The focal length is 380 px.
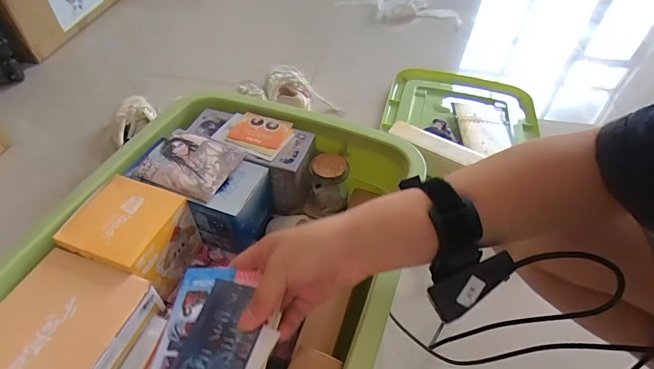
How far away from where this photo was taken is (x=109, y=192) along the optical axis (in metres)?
0.401

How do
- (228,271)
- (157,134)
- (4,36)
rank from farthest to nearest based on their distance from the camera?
(4,36)
(157,134)
(228,271)

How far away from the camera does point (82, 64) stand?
1100 mm

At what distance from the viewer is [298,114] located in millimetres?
492

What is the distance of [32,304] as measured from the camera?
331 millimetres

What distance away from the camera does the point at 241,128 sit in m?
0.478

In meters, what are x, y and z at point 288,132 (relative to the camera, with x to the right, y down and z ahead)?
(-0.048, -0.066, 0.478)

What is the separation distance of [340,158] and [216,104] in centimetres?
18.1

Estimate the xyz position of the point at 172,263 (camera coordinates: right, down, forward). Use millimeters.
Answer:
(-165, 84, 408)

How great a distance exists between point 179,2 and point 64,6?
0.477m

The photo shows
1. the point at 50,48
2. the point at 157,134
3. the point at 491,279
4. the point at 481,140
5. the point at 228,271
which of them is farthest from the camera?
the point at 50,48

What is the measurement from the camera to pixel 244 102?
504 mm

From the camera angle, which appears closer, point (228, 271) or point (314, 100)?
point (228, 271)

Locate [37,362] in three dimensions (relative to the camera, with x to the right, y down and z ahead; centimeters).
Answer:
(-22.7, 13.9, 29.9)

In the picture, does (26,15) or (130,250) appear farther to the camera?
(26,15)

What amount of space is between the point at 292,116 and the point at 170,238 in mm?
211

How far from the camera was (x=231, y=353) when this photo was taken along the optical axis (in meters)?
0.292

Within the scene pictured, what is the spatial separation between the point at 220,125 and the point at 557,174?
1.236 feet

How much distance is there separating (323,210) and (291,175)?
86 mm

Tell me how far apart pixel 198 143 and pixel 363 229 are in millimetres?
255

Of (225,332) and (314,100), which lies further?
(314,100)

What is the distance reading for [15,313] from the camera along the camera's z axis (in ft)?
1.068

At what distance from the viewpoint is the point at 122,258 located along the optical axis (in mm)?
349
